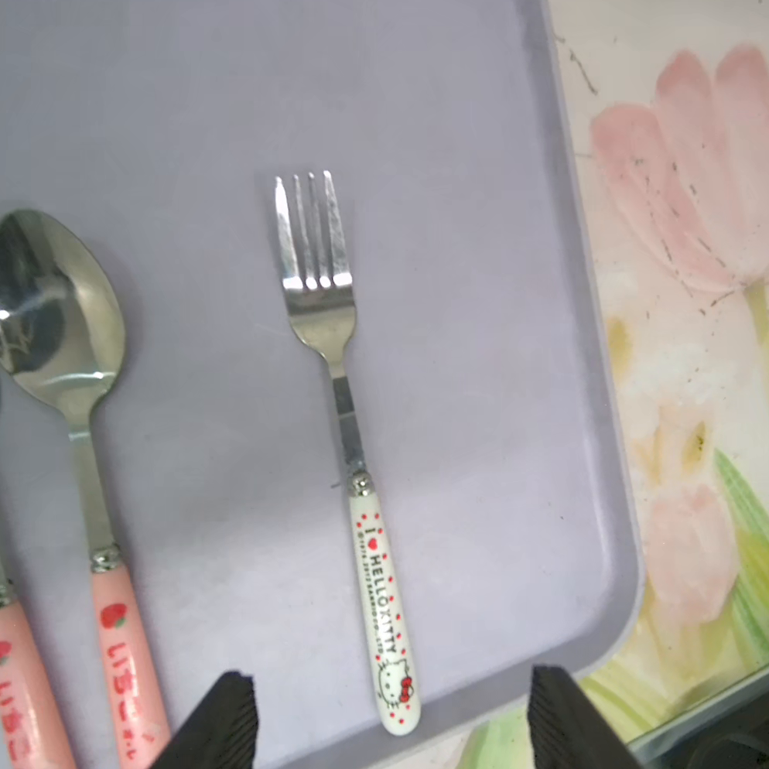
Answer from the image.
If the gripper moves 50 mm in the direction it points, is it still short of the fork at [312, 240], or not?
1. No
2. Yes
2.
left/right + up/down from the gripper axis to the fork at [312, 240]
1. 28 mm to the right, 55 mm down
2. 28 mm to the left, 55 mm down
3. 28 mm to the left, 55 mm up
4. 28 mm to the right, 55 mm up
3.
